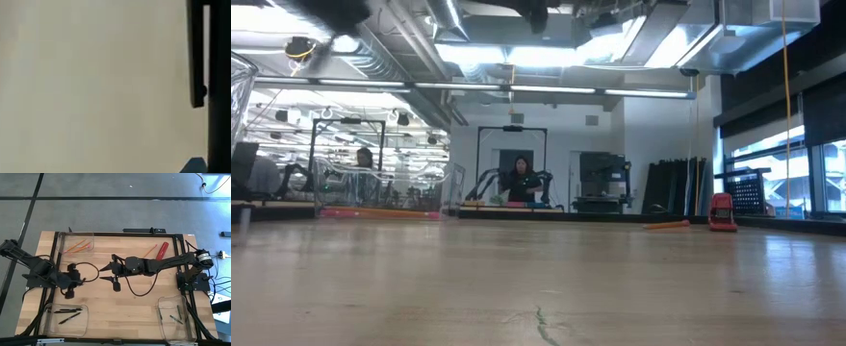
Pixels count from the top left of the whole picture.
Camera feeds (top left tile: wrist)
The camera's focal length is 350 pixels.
(1) Is pixel <65, 140> out past 20 centimeters from the camera? Return a boolean.
Solution: true
(2) From pixel <25, 68>, how far is pixel <159, 127> (centimeters)? Digits only.
Solution: 14.4
(3) Could you estimate how far pixel <159, 127> is from the camera (centimeters)? Digits only.
Solution: 32.1
(4) Estimate how far from the lens pixel <45, 95> is. Measure in centimeters. Digits only.
Solution: 35.6
(5) What's the range from the camera to pixel <25, 68> (centimeters)? Digits only.
Solution: 37.1
(6) Between pixel <152, 77> and pixel <18, 8>, which is at greater depth?
Solution: pixel <18, 8>
(7) How far are pixel <89, 44> and pixel <65, 140> from each other (centimeters)? Digits only.
Solution: 10.0
